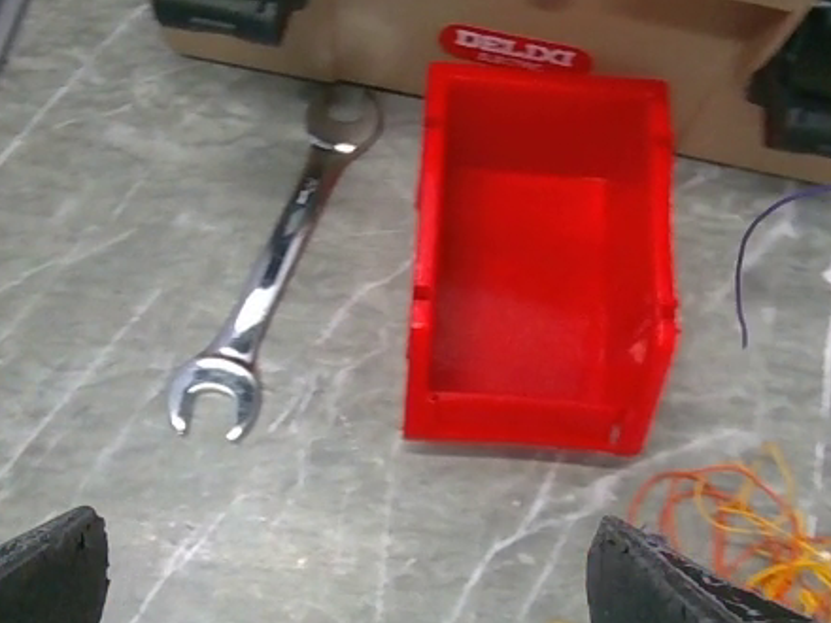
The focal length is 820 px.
Give a pixel on the wrench, and its distance along the optical axis in metres.
Answer: (265, 297), 0.448 m
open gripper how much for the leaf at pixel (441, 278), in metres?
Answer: I don't see the leaf anywhere in the frame.
